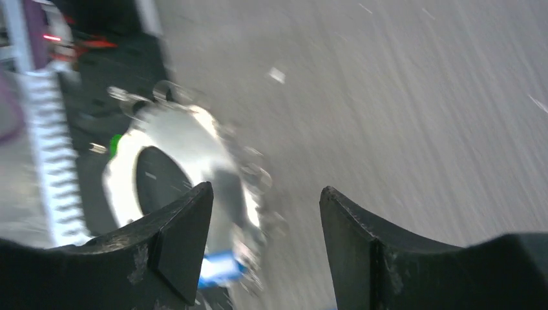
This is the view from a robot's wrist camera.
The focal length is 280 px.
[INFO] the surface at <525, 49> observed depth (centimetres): 31.3
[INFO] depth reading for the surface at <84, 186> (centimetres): 24.1
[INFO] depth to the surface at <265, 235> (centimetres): 25.3
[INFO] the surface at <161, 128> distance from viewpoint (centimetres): 25.7
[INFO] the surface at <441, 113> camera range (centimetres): 29.0
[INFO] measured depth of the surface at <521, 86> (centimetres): 30.5
